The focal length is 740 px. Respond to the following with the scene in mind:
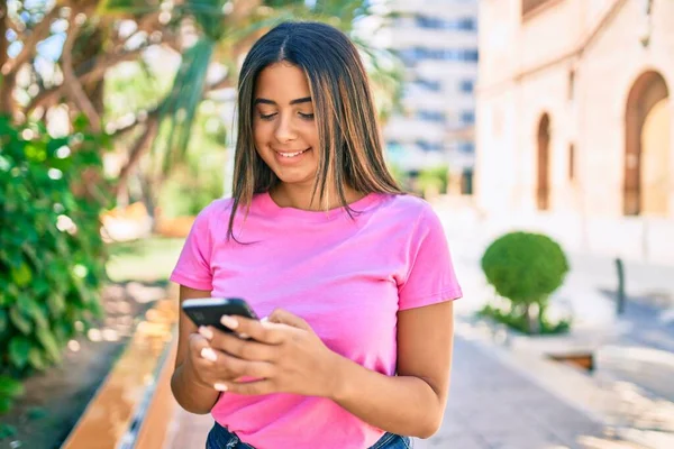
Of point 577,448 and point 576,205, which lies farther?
point 576,205

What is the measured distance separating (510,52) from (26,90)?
1406cm

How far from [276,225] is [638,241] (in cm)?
793

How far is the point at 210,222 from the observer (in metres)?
1.27

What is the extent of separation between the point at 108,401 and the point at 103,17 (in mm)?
4210

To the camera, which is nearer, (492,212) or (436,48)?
(492,212)

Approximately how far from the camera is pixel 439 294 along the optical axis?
1.13 meters

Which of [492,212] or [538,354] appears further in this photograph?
[492,212]

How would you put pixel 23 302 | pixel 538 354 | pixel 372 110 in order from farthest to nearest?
pixel 538 354 → pixel 23 302 → pixel 372 110

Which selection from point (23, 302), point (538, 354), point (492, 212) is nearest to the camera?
point (23, 302)

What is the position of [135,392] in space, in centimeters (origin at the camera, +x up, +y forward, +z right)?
(-77, 341, -92)

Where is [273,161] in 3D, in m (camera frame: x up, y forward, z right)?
(0.10, 1.23, -0.10)

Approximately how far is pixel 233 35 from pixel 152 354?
106 inches

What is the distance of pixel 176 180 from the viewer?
22.7m

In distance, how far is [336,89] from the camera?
45.3 inches

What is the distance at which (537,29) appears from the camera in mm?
15289

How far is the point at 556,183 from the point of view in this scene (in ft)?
51.8

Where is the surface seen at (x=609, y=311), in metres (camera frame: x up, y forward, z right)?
(-0.87, 7.41, 2.72)

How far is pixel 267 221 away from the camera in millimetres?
1240

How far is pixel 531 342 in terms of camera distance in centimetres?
578

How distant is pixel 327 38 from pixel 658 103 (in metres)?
10.2

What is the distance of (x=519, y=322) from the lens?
6.29 metres

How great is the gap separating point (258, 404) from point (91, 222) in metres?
3.22
